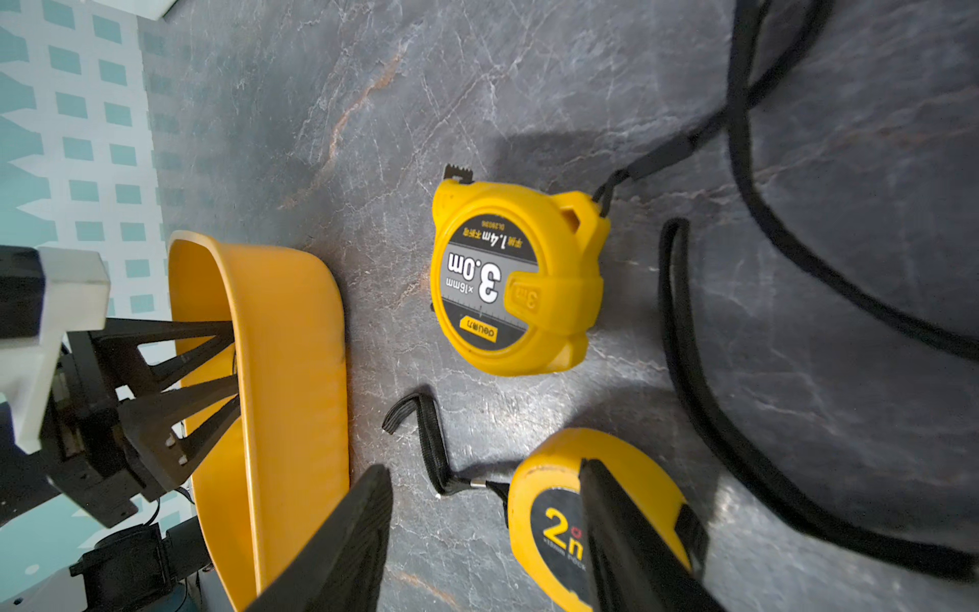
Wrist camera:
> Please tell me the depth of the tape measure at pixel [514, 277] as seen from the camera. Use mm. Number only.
102
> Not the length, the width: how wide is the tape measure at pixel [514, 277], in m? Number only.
0.059
